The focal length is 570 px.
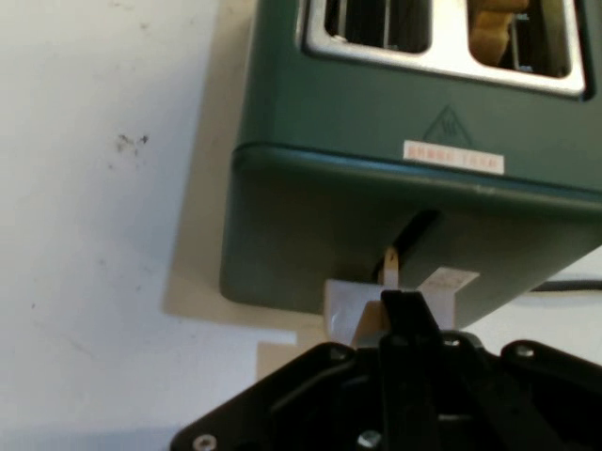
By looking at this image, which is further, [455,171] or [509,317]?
[509,317]

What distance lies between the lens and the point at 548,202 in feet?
0.554

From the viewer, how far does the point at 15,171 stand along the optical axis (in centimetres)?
32.0

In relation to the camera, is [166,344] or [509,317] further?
[509,317]

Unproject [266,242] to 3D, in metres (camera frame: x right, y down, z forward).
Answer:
(-0.013, 0.007, 0.211)

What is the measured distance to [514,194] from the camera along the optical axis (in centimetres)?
16.7

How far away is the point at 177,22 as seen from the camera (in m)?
0.374

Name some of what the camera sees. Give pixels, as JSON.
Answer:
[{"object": "pale lever", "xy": [353, 315]}]

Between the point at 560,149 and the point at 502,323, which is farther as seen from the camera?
the point at 502,323

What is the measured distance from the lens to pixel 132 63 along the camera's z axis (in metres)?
0.357

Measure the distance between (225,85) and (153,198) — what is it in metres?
0.089

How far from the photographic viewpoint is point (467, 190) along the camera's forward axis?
16.6 cm

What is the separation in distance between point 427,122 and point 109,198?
8.26 inches

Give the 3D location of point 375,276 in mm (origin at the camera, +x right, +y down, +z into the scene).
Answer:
(30, 21, 234)

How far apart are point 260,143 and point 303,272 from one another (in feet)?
0.284

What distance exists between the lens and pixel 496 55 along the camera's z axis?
0.705 feet

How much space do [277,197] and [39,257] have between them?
7.32 inches

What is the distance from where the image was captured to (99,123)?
1.109ft
